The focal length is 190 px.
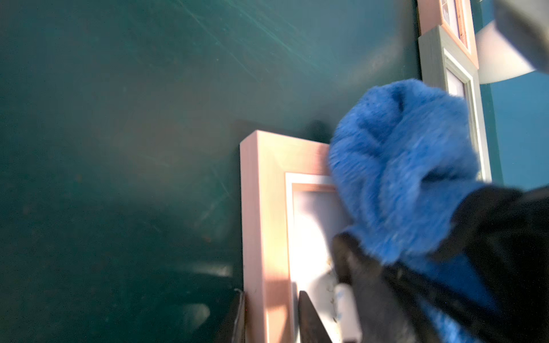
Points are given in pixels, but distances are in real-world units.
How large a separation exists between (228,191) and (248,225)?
21mm

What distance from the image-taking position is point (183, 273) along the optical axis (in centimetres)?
8.6

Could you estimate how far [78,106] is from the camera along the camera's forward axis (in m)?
0.072

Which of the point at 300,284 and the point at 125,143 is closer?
the point at 125,143

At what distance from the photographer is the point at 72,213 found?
0.227ft

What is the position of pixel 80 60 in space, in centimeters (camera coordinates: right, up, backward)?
(-7.4, 4.2, -7.4)

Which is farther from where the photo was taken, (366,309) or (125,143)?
(366,309)

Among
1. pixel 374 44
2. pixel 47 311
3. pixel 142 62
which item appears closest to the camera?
pixel 47 311

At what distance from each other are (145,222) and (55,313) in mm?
36

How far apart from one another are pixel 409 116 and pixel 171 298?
0.137 meters

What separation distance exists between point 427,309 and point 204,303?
102 mm

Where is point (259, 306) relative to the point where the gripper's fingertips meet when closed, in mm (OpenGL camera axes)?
(-5, 0, 15)

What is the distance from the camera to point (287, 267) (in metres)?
0.084

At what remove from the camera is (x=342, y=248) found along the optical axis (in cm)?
10.3

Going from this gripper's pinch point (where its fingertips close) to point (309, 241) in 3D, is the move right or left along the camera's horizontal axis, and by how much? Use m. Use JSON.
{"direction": "right", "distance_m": 0.020}

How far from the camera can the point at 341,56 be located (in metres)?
0.156

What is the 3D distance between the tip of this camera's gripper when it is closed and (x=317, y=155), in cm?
6.5

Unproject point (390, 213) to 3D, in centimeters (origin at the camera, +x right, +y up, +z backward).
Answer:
(4.7, -1.3, -7.6)

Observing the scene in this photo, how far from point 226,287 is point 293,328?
35 millimetres

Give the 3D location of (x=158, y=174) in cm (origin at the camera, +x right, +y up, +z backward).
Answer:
(-5.0, 0.1, -8.4)

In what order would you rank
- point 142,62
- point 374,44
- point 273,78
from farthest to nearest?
1. point 374,44
2. point 273,78
3. point 142,62

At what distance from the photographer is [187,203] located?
8.9 cm

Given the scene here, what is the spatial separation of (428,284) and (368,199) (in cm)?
4.4

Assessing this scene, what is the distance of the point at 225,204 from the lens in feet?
0.319

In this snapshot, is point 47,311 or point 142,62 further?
point 142,62

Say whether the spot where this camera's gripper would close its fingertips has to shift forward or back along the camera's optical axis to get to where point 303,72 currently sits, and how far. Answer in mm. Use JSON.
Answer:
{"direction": "forward", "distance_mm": 37}

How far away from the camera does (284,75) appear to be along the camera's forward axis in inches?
4.85
